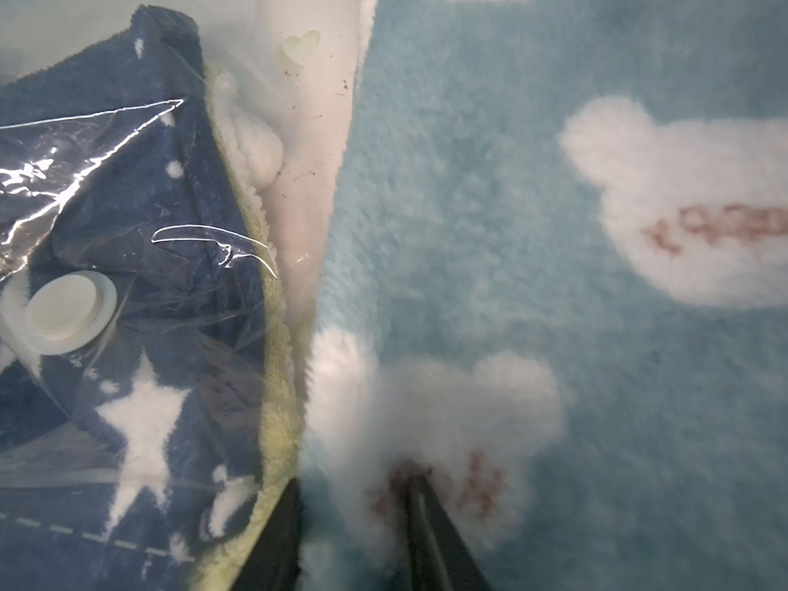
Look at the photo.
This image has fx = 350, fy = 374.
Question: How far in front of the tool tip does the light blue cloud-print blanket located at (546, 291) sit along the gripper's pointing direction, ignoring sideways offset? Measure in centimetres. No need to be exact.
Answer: 2 centimetres ahead.

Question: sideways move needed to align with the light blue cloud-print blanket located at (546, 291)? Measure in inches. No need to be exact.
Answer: 2 inches right or so.

